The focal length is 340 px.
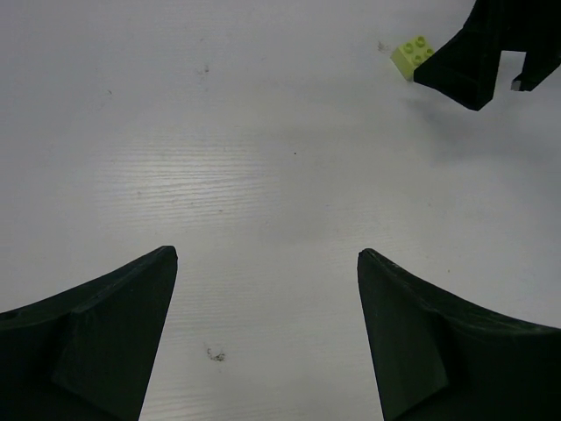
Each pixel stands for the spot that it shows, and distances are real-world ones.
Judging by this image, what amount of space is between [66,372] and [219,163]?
0.266 metres

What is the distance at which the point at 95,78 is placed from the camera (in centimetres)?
32.6

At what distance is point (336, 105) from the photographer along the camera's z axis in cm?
35.0

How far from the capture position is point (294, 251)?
1.047ft

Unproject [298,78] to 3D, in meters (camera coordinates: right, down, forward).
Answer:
(0.022, -0.141, 0.351)

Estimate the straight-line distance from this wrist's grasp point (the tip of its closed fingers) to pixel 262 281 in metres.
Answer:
0.167

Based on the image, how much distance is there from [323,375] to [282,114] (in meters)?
0.249

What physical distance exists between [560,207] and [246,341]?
1.164 ft

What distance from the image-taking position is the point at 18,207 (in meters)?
0.299

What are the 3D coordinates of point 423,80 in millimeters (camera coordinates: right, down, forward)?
(136, -125, 314)

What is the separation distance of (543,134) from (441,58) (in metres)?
0.182

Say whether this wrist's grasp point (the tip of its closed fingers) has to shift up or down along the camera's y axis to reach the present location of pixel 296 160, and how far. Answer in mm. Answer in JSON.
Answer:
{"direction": "up", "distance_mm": 70}

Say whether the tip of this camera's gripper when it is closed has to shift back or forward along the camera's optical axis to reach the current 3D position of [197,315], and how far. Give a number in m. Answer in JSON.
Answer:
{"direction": "forward", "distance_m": 0.151}

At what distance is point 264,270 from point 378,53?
0.857 ft

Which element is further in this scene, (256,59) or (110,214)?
(256,59)

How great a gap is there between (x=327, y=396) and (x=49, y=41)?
0.423 metres

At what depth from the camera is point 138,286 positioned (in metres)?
0.109

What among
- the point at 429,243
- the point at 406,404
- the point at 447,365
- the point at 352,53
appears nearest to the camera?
the point at 447,365

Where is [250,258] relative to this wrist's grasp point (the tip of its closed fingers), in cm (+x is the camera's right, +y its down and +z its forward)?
(-1.9, 2.2, 16.4)

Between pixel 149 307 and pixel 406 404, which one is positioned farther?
pixel 149 307

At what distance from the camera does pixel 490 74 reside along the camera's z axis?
258mm

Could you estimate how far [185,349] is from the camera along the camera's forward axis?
0.965 feet

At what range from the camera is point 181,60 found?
339mm

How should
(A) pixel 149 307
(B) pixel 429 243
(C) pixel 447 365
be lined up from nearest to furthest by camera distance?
1. (C) pixel 447 365
2. (A) pixel 149 307
3. (B) pixel 429 243

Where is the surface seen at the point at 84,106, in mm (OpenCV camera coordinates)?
(-182, -103, 321)

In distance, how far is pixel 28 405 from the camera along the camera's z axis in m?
0.066

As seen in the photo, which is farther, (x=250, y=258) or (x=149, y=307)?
(x=250, y=258)
